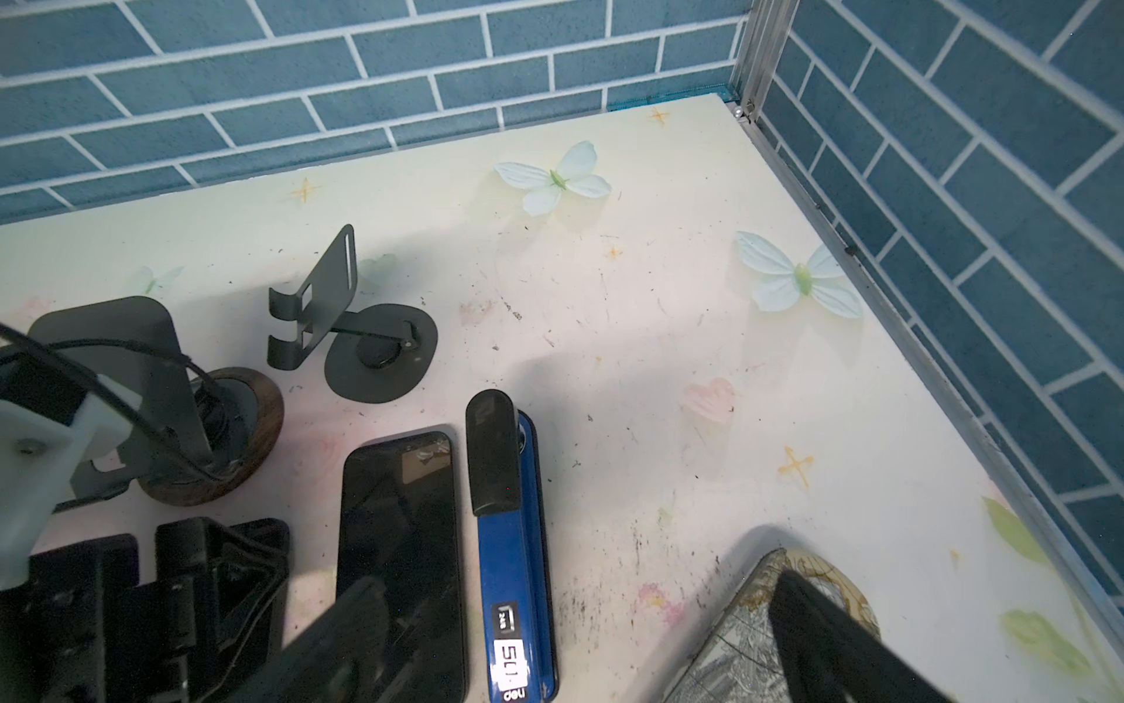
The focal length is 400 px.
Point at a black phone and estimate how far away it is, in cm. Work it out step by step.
Position in the image: (400, 548)
Edge pixels: (337, 574), (460, 566)
Span in pixels = sqrt((460 - 337)^2 + (574 - 566)^2) = 123 px
Real span: about 7.3 cm
Distance = focal length * real span / span in pixels = 400 * 7.3 / 123 = 23.7 cm
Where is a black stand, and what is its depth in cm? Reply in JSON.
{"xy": [380, 355], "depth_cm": 30.4}
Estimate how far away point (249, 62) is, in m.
0.364
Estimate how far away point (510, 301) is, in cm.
33.2
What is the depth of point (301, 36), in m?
0.358
